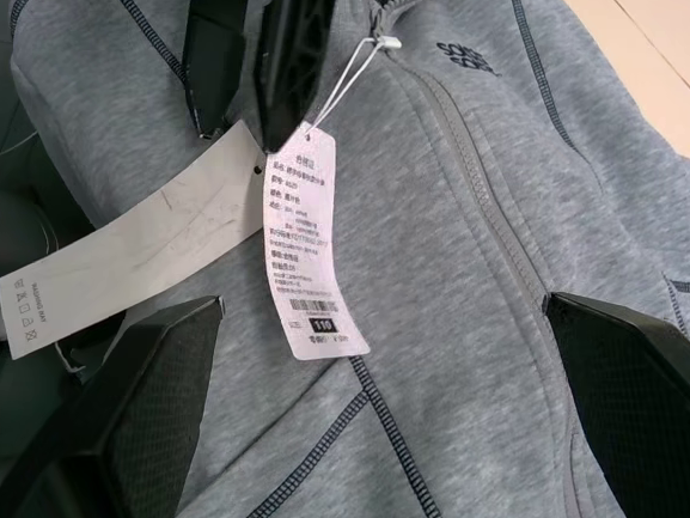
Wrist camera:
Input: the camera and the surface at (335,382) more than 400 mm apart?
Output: nope
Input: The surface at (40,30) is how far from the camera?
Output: about 253 mm
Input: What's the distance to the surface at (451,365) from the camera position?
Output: about 197 mm
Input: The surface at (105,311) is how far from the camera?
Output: about 204 mm
